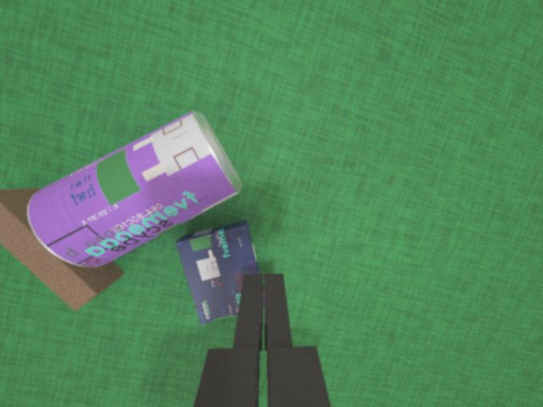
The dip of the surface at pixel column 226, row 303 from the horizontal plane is 0°.
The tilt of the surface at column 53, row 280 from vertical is 90°.
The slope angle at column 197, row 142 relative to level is 11°.
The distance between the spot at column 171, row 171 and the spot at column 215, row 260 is 8.6 cm.
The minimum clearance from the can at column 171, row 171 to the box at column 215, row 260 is 1.2 cm.
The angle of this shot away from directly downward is 8°.
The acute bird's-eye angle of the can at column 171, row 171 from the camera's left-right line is 28°.
